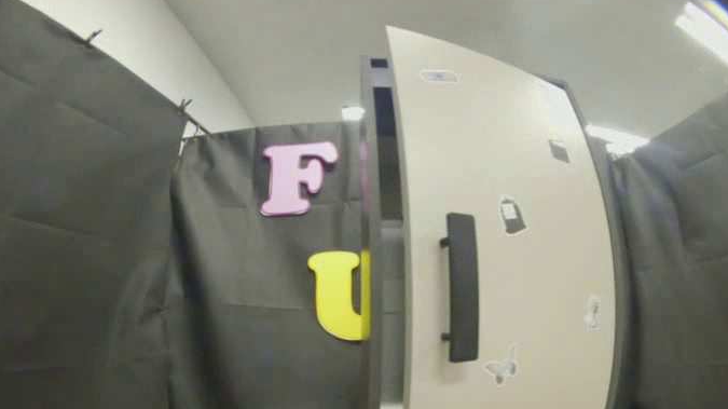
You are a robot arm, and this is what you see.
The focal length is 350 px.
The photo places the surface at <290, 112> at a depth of 3.15 m.
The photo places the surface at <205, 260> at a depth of 1.02 m.
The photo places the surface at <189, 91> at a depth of 1.92 m.
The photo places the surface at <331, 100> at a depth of 3.00 m.
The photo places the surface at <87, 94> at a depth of 0.73 m.
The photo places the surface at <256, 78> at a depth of 2.61 m.
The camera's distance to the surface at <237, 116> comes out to 2.77 m.
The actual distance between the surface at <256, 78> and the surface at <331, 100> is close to 0.71 m.
